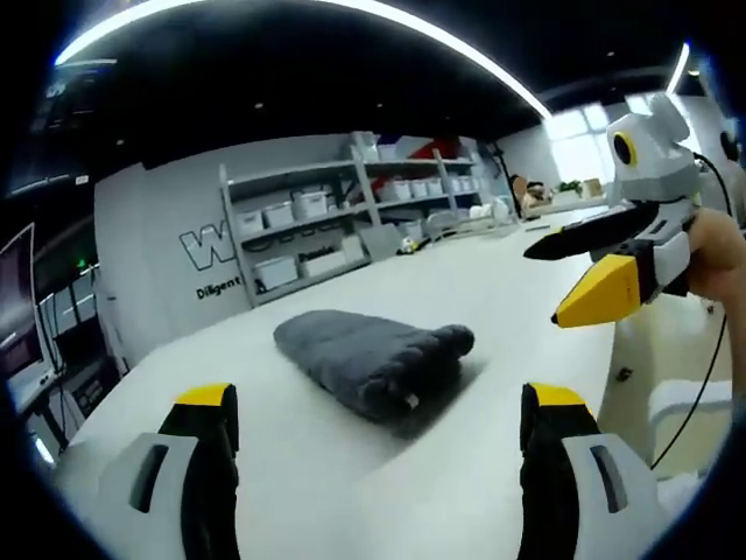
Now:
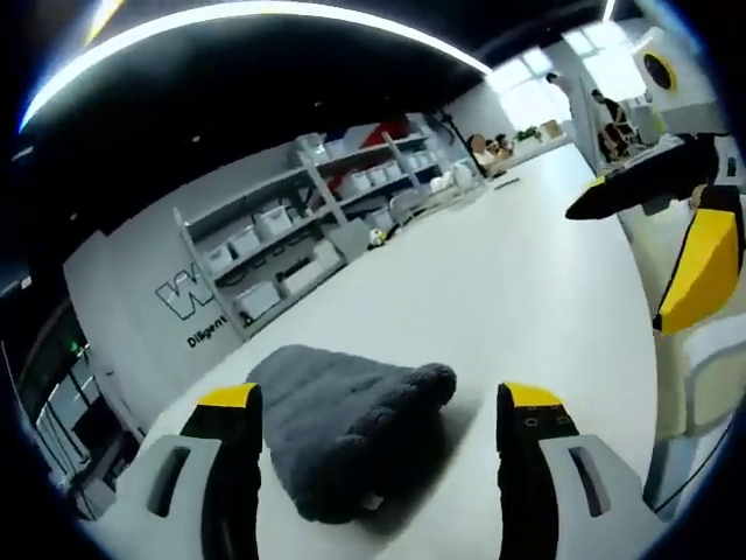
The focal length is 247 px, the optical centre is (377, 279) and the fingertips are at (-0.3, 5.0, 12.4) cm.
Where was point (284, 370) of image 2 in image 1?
[321, 324]
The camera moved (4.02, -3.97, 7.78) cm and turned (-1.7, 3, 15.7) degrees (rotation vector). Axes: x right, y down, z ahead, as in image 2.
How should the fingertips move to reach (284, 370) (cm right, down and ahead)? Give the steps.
Same point in image 1: (321, 324)
Lens distortion: too large to triangulate
Depth by eye ≈ 28.8 cm
Right of the camera ≈ -12.0 cm
Down from the camera ≈ 11.8 cm
From the fingertips = (right, down, depth) - fingertips = (-12.0, 11.8, 28.8) - (-0.3, 5.0, 12.4) = (-11.7, 6.8, 16.4) cm
If I closed now, would that point be between the fingertips? no
